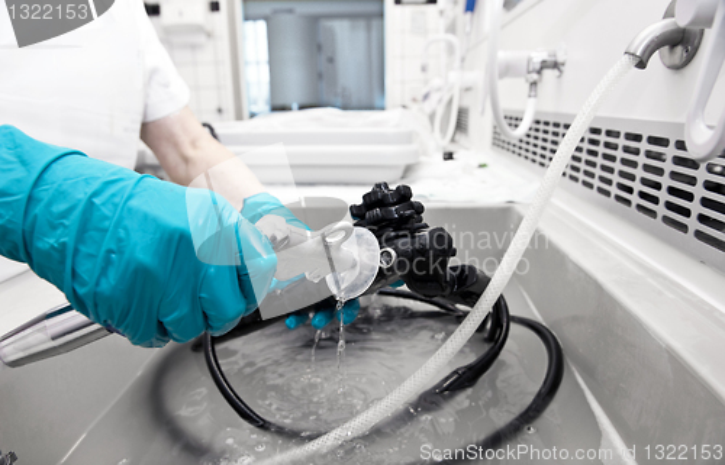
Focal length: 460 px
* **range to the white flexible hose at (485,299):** 513 millimeters.
